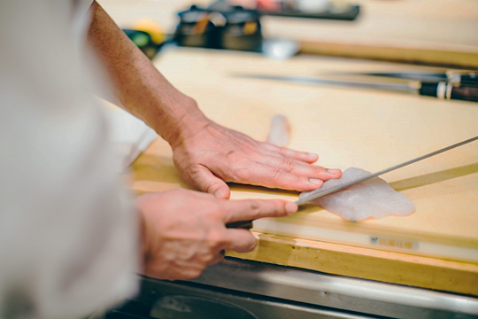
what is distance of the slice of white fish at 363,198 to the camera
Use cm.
46.7
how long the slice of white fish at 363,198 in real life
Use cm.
12.0
